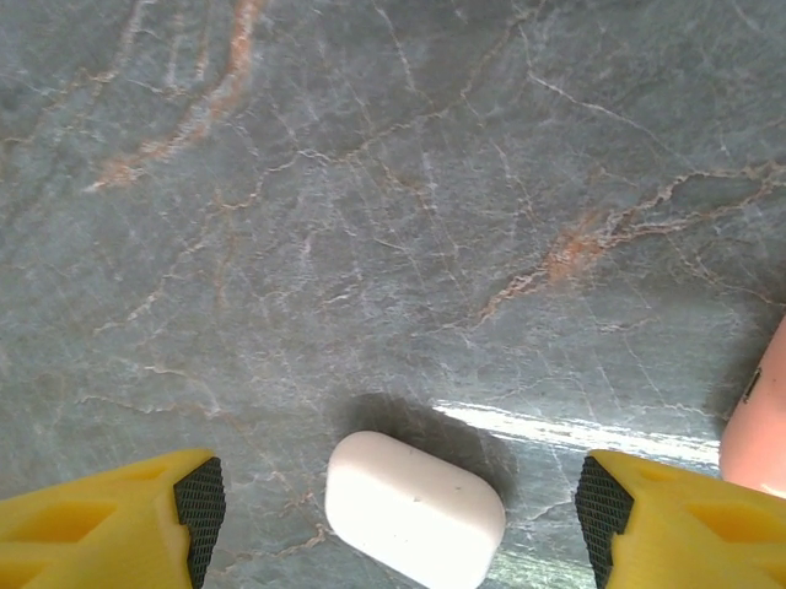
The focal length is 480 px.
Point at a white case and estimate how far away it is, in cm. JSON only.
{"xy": [416, 507], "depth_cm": 14.5}
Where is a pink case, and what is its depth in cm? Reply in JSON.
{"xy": [755, 430], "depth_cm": 10.3}
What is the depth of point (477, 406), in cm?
14.7
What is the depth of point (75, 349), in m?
0.231
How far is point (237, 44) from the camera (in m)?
0.142
